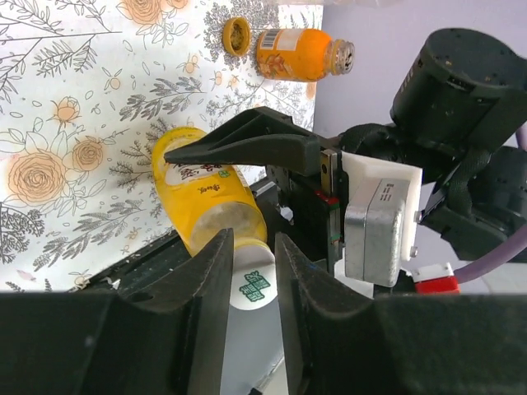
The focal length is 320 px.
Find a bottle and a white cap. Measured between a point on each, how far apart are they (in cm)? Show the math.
Bottle: pixel (206, 199), depth ~ 19.1 cm
White cap: pixel (253, 291), depth ~ 15.0 cm
Difference across the image ~ 5.1 cm
Depth difference = 19.1 - 15.0 = 4.1 cm
Total distance = sqrt(difference across the image**2 + depth difference**2) = sqrt(5.1**2 + 4.1**2) = 6.5 cm
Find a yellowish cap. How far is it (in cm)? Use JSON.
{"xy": [236, 30], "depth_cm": 37.6}
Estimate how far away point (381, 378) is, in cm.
3.4
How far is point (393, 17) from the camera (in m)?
0.529
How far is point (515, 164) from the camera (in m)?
0.231
